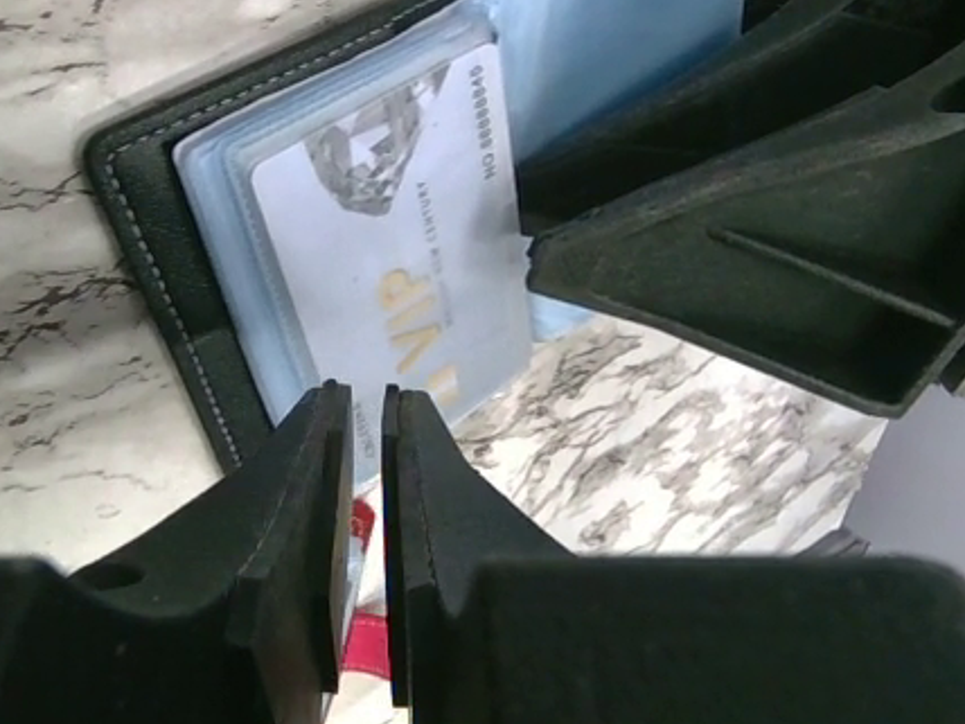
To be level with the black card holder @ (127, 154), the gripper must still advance 2.5 centimetres.
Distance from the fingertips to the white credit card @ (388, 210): 4.0 centimetres.
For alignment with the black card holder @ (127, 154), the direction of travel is left.
